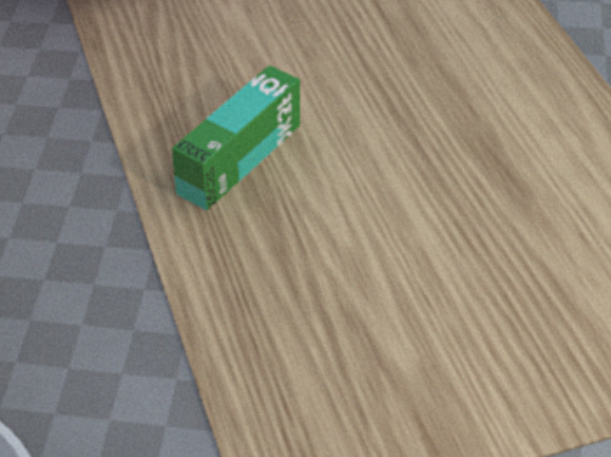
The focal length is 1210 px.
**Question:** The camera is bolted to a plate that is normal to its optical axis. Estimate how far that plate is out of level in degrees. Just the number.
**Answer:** 43

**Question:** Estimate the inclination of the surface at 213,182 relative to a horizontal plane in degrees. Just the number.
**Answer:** 90

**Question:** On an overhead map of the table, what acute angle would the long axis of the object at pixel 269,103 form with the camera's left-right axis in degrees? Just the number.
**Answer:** 54

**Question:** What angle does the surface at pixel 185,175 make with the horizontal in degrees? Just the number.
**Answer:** 90

